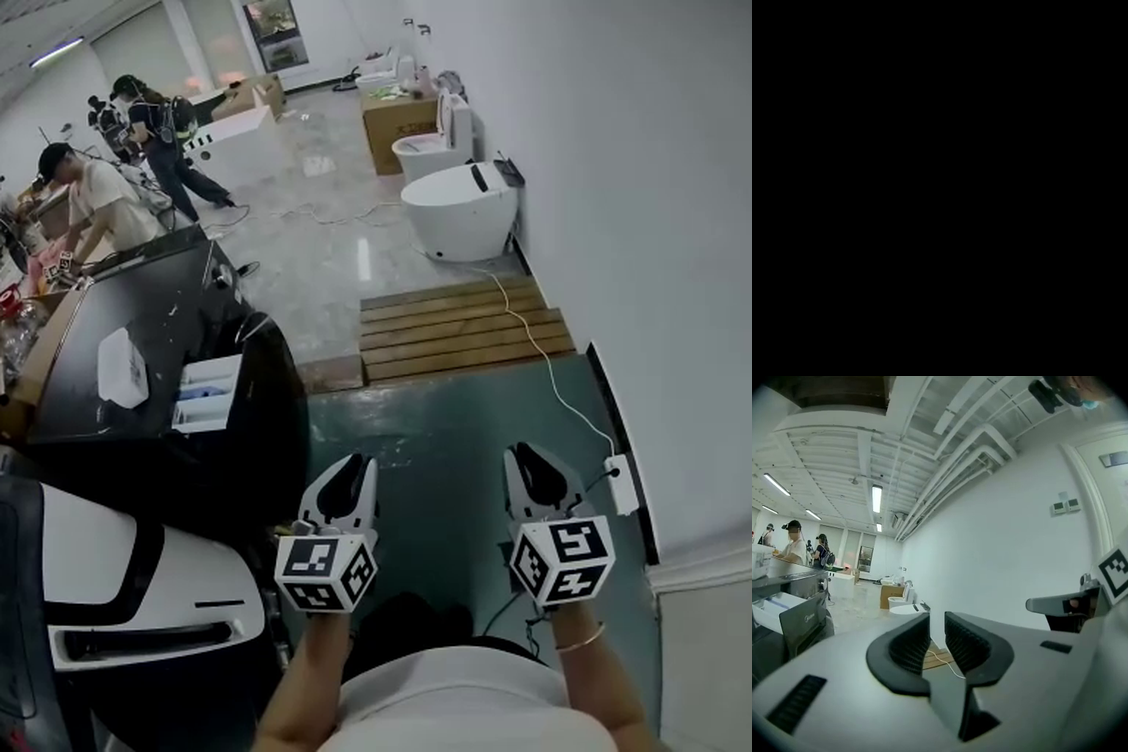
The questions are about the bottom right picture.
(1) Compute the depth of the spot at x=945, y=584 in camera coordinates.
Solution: Roughly 1.66 metres
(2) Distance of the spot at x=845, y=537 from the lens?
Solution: Roughly 4.20 metres
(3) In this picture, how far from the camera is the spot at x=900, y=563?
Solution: Roughly 4.92 metres
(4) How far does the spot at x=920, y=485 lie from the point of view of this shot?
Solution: Roughly 1.95 metres
